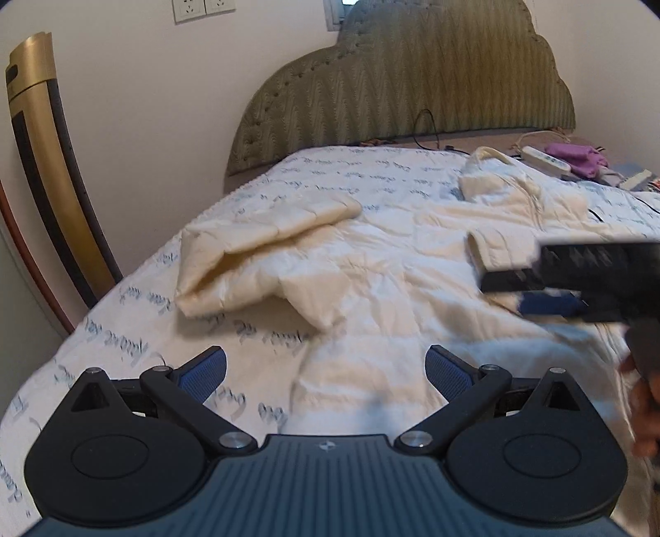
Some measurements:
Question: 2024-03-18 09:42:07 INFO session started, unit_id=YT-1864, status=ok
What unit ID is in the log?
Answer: The unit ID in the log is YT-1864.

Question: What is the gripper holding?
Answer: The gripper isn't holding anything.

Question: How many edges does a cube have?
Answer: Twelve edges

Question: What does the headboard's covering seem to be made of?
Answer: Padded fabric

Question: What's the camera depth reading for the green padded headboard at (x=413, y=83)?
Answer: 84.8 cm

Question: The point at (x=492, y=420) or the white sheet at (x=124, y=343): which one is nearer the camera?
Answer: the point at (x=492, y=420)

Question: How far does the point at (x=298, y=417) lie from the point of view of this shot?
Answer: 17.5 cm

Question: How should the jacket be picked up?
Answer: Pinch the fabric and lift gently

